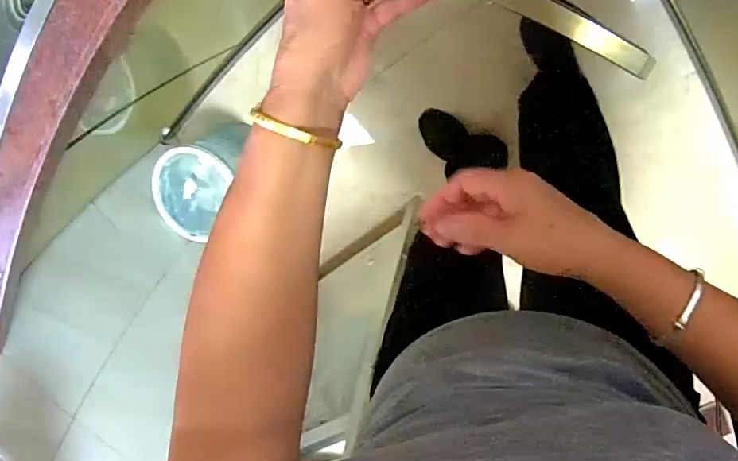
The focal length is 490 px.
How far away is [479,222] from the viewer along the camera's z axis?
0.332 metres

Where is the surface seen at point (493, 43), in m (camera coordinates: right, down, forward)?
(0.246, -0.411, 0.987)

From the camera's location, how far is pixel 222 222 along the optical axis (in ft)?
0.924

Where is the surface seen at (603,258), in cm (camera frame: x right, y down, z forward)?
(14.8, 1.6, 28.7)

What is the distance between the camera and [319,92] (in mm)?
280

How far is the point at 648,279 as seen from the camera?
0.274 metres

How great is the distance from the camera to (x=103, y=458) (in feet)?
2.220

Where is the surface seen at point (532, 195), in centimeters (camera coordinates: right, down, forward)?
(10.8, -2.5, 31.6)

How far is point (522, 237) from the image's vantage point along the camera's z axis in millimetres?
310

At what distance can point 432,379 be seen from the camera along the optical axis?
35.1cm

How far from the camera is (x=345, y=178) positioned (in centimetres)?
148.7

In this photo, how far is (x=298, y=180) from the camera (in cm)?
28.6
